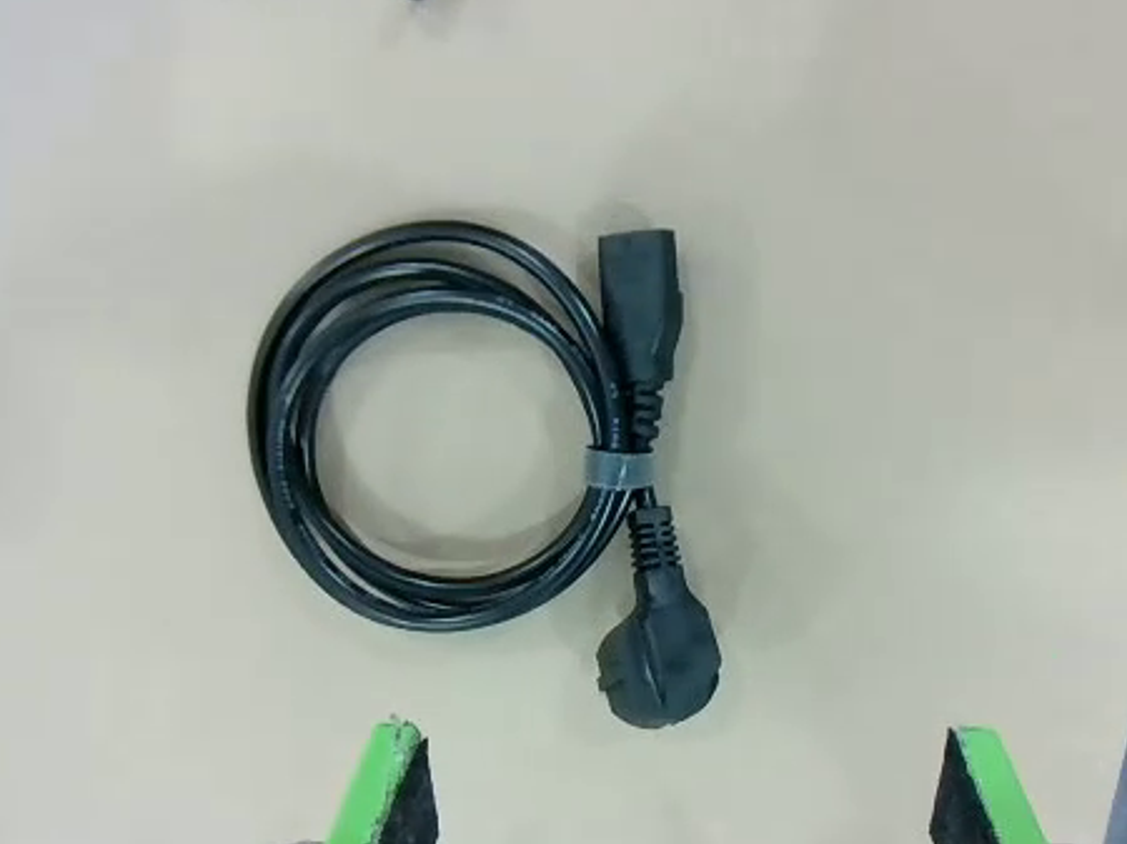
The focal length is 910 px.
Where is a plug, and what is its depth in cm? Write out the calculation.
Location: (659, 659)
Endpoints: (628, 529), (671, 722)
Size in pixels = √((671 - 628)² + (722 - 529)²) = 198 px
Real size ≈ 6.0 cm
Distance = focal length × real size / size in pixels = 910 × 6.0 / 198 = 27.6 cm
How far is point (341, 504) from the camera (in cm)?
29.1
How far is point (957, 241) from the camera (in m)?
0.271
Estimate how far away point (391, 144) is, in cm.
25.8
